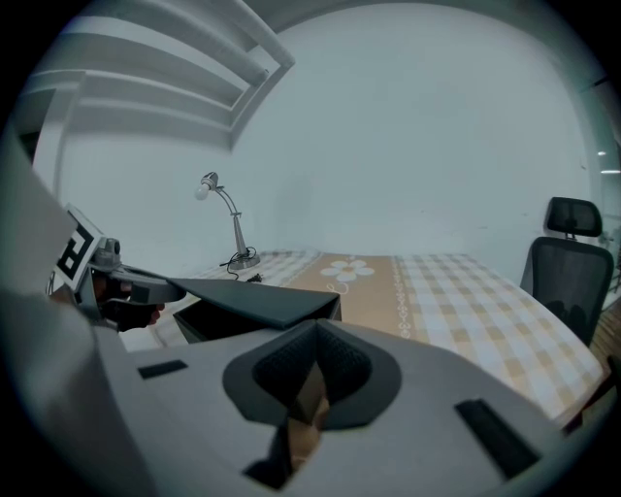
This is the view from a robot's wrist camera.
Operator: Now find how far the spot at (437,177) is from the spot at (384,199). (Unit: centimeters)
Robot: ~23.3 cm
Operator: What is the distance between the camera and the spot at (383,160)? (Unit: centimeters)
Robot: ~50.0 cm
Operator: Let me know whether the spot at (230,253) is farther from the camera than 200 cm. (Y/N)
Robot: N
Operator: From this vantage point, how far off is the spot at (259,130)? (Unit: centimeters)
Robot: ~67.7 cm
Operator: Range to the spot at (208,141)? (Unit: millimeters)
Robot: ~647 mm
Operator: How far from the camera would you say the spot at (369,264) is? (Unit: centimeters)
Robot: ~50.7 cm
